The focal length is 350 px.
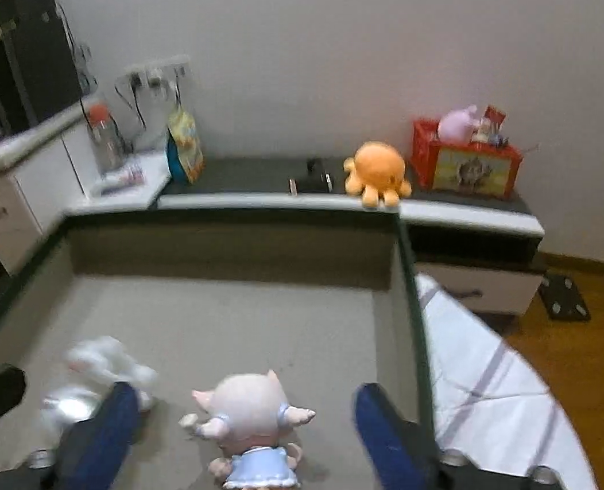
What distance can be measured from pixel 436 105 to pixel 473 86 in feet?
0.526

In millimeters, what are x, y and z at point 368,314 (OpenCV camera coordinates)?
(46, 46, 235)

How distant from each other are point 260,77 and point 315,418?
1.094m

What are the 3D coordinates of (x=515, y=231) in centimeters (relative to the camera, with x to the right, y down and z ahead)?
(60.6, -6.0, 87.3)

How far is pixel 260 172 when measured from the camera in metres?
1.107

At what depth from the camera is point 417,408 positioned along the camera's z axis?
13.5cm

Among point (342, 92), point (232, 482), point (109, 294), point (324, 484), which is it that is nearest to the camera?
point (232, 482)

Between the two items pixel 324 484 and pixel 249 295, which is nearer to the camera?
pixel 324 484

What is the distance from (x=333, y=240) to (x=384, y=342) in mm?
79

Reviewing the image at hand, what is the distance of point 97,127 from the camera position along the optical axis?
1.023 m

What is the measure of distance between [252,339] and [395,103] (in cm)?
106.6

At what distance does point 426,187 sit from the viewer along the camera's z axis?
1.014 m

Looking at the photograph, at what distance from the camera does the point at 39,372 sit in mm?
188

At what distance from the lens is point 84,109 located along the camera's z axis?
0.990 m

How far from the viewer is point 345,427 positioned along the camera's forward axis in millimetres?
170

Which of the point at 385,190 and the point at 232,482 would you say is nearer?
the point at 232,482

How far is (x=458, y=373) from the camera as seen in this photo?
0.195 meters

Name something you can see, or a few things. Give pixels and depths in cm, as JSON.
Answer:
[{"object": "low dark cabinet", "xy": [424, 203], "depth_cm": 94.5}, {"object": "striped white sheet", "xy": [493, 392], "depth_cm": 18.3}, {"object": "tray floor", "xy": [240, 318], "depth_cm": 23.3}, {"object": "blue dress", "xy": [260, 469], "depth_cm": 12.5}, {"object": "red box", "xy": [464, 157], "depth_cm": 94.3}]
